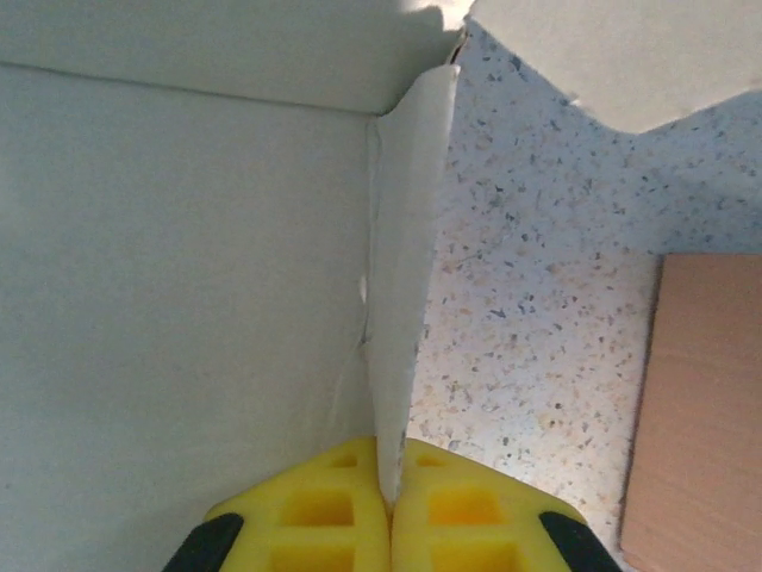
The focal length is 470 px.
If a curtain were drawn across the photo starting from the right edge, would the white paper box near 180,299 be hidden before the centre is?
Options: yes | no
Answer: no
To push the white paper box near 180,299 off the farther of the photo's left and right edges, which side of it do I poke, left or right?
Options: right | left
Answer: left
